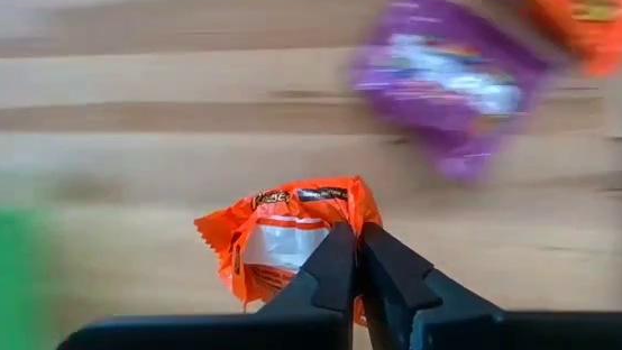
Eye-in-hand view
the orange-red candy packet at (281, 237) distance from viewpoint (cm) = 11.6
the purple packet at (448, 80) z distance from camera (cm) = 17.3
real distance the purple packet at (448, 80) to pixel (359, 57) (cm) = 4.7
